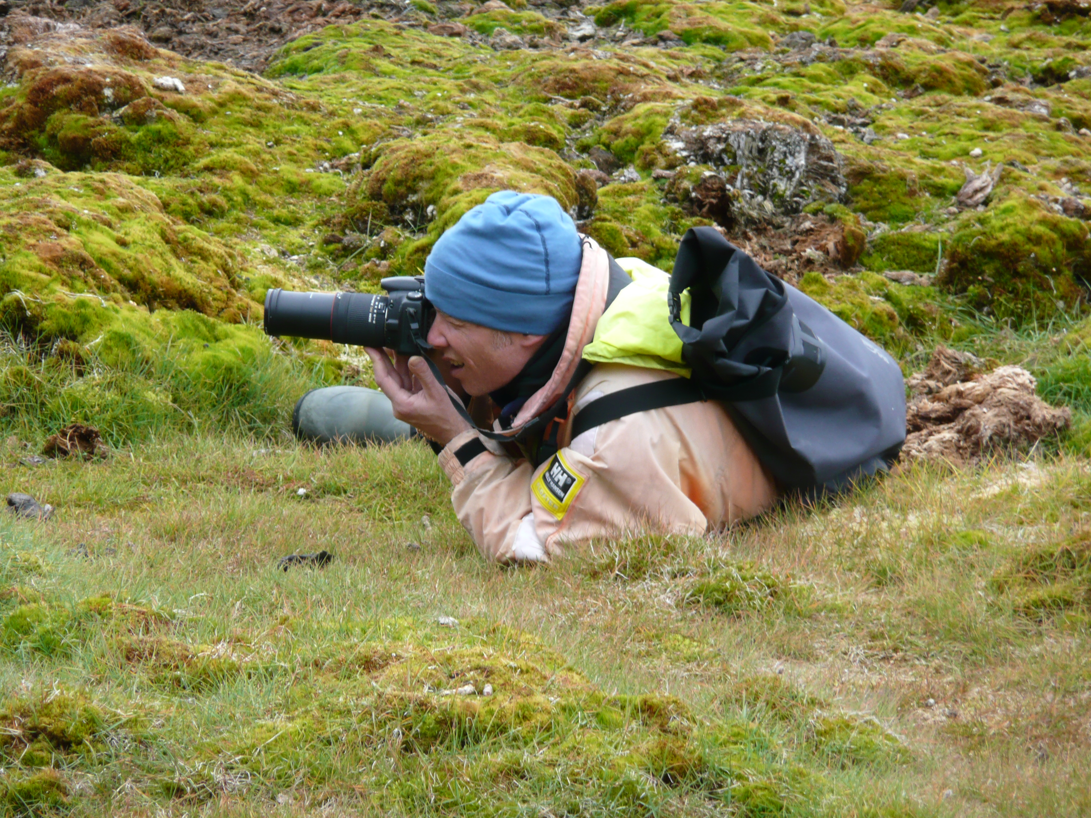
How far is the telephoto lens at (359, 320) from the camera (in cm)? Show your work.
Edge pixels: (263, 315), (434, 315)
Real size ≈ 24.4 cm
Size in the image = 434 − 263 = 171 px
Focal length ≈ 8740 px
Depth = focal length × real size ÷ size in the image = 8740 × 24.4 ÷ 171 = 1247.1 cm
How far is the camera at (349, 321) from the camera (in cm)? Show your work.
Edge pixels: (263, 315), (433, 315)
Real size ≈ 24.4 cm
Size in the image = 433 − 263 = 170 px
Depth = focal length × real size ÷ size in the image = 8740 × 24.4 ÷ 170 = 1254.4 cm
